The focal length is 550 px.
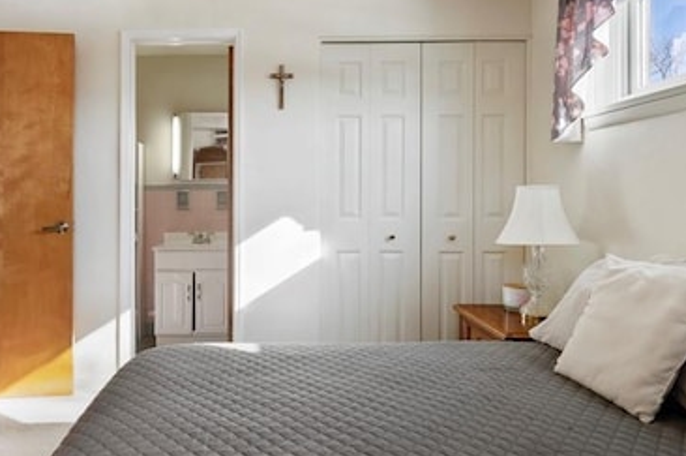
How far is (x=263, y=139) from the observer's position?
3196 mm

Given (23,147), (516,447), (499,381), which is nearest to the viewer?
(516,447)

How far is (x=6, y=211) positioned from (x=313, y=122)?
72.6 inches

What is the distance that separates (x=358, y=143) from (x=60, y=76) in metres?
1.78

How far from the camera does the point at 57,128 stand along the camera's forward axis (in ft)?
9.49

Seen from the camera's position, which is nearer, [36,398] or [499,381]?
[499,381]

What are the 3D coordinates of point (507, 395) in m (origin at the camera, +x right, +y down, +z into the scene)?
(0.40, 0.42, 1.51)

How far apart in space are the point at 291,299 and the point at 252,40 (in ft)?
5.08

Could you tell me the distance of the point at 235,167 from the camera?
3159 millimetres

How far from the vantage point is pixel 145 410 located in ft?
4.17

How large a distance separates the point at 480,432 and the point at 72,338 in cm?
256

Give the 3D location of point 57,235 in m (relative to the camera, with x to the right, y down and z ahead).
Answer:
(-1.64, 0.04, 2.92)

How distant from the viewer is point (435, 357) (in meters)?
1.82

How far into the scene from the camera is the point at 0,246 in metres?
2.84

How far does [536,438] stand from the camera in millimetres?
1256

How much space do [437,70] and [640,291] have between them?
83.1 inches

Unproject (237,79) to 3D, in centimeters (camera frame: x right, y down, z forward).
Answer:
(-63, -88, 314)

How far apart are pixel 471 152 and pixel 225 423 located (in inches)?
101

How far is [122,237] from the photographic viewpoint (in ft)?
10.1

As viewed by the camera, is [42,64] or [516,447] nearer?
[516,447]

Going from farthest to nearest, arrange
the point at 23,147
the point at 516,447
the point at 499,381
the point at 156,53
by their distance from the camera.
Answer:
1. the point at 156,53
2. the point at 23,147
3. the point at 499,381
4. the point at 516,447

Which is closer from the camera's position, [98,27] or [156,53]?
[98,27]

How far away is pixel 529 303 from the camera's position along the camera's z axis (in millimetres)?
2785
